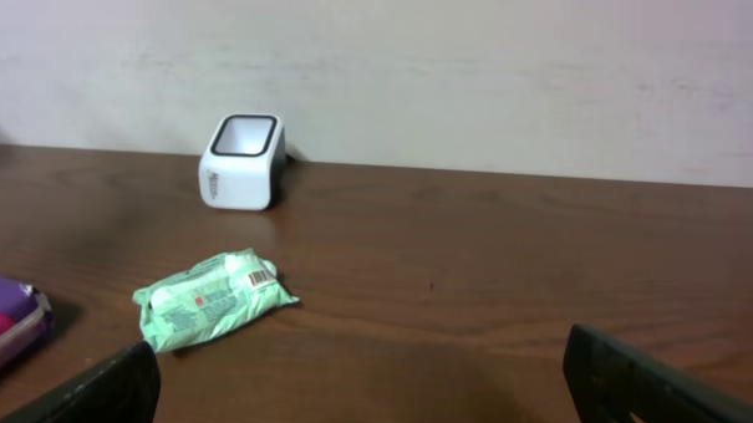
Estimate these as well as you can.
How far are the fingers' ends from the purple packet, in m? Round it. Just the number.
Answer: 0.30
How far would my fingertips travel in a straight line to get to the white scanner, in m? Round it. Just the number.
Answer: 0.41
